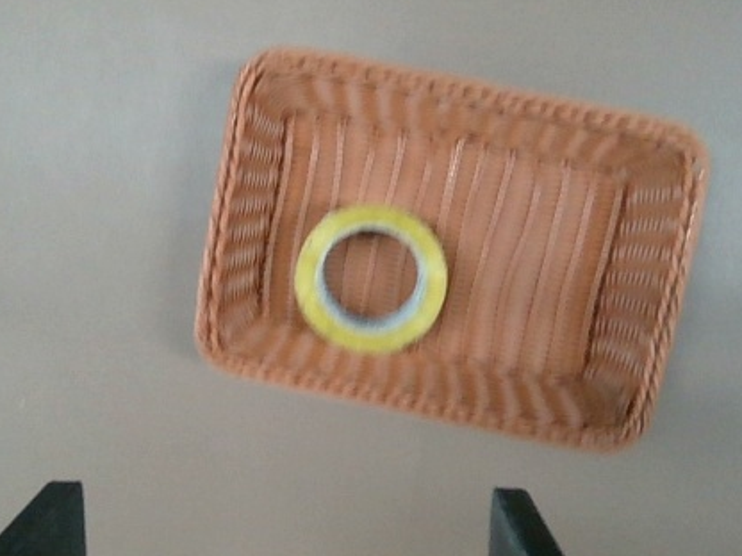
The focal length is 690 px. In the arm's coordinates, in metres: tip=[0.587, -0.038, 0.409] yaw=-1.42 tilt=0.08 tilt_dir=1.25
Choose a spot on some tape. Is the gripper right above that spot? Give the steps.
Tape: pixel (375, 335)
Going straight down, the gripper lands at: (354, 314)
Error right in the image ≈ 0.017 m
Error up in the image ≈ -0.016 m
Image right, in the arm's axes = (cos(yaw), sin(yaw)) = (cos(-1.42), sin(-1.42)) = (0.150, -0.989)
Image up, in the arm's axes = (-sin(yaw), cos(yaw)) = (0.989, 0.150)
Move = error right * image right + error up * image up = 0.017 * (0.150, -0.989) + (-0.016) * (0.989, 0.150) = (-0.013, -0.019) m
New position = tip + move = (0.587, -0.038) + (-0.013, -0.019) = (0.574, -0.057) m
Length of the move = sqrt((-0.013)^2 + (-0.019)^2) = 0.023 m
Lined up (within 0.02 m)? 0.023 >= 0.02, so no
